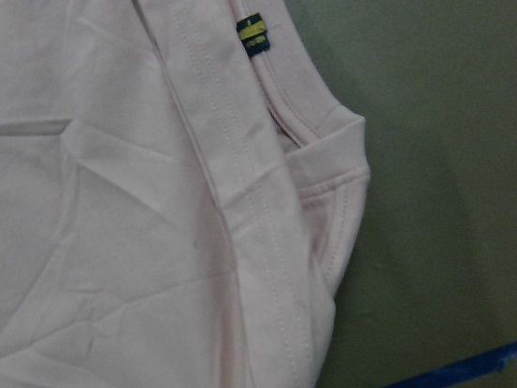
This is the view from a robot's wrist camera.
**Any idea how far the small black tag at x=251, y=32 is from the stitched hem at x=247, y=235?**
3.7 inches

